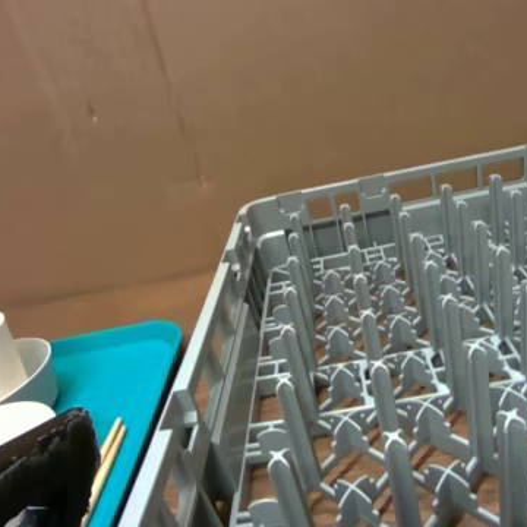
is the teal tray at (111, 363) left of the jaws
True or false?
true
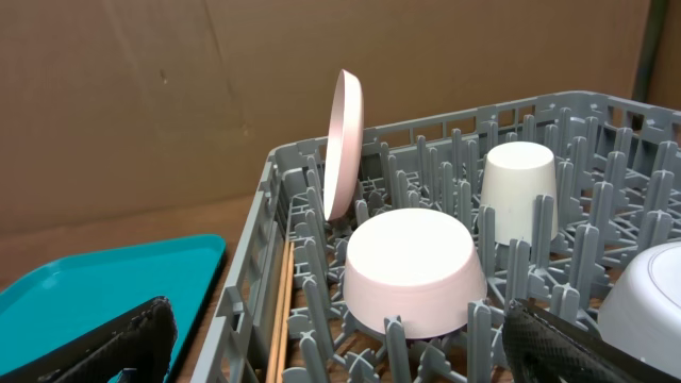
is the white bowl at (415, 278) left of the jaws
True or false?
false
